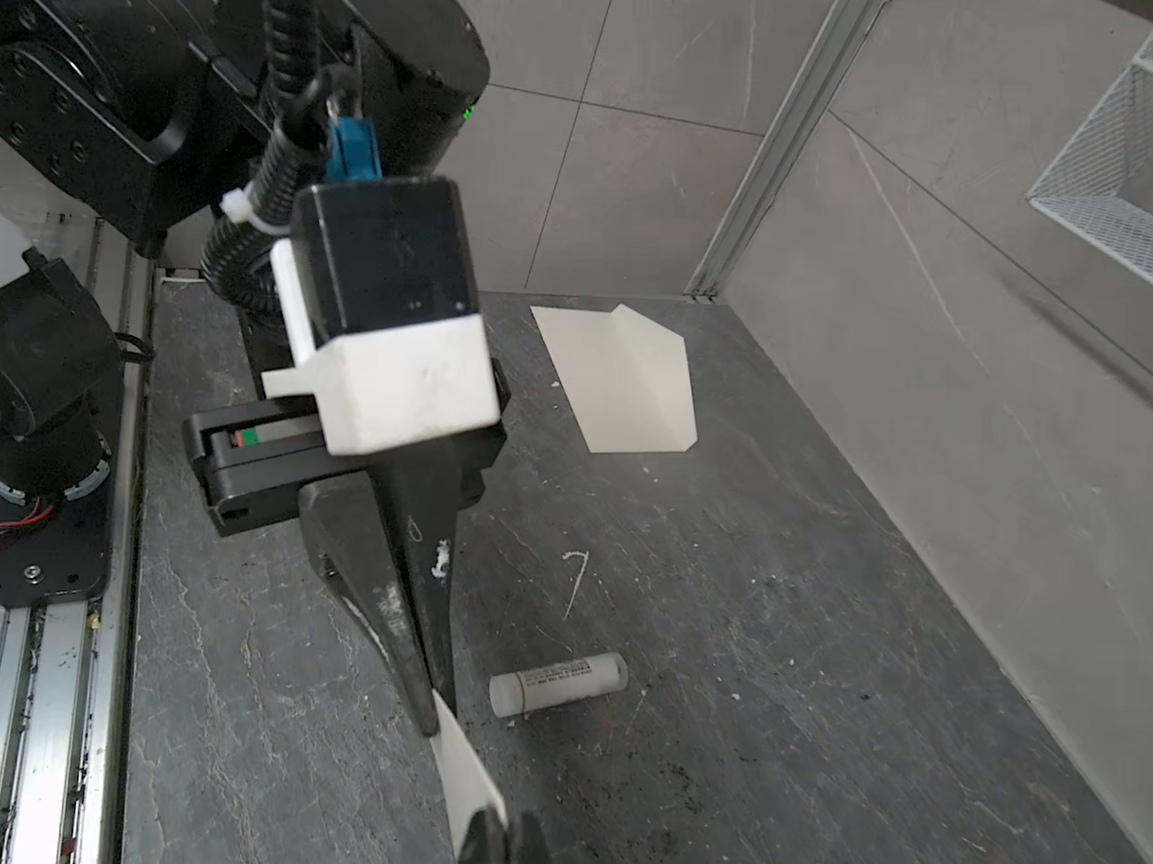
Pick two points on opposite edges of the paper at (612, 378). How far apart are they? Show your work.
Actual size: about 14.0 cm
Edges: (559, 380), (689, 377)
Size in the image = sqrt((689 - 559)^2 + (380 - 377)^2) = 130 px
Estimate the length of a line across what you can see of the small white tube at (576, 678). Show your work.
Actual size: about 9.9 cm
Edges: (490, 699), (626, 667)
Size in the image = sqrt((626 - 490)^2 + (699 - 667)^2) = 140 px
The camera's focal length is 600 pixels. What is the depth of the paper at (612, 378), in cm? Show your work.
Depth = focal length * actual size / size in the image = 600 * 14.0 / 130 = 64.6 cm
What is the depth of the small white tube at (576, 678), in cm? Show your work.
Depth = focal length * actual size / size in the image = 600 * 9.9 / 140 = 42.4 cm
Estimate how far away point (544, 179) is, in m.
0.72
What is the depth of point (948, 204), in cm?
60.5
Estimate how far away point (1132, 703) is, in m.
0.49
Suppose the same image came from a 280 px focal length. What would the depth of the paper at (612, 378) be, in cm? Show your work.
Depth = focal length * actual size / size in the image = 280 * 14.0 / 130 = 30.2 cm
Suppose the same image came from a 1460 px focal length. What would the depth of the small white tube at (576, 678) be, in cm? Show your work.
Depth = focal length * actual size / size in the image = 1460 * 9.9 / 140 = 103.2 cm
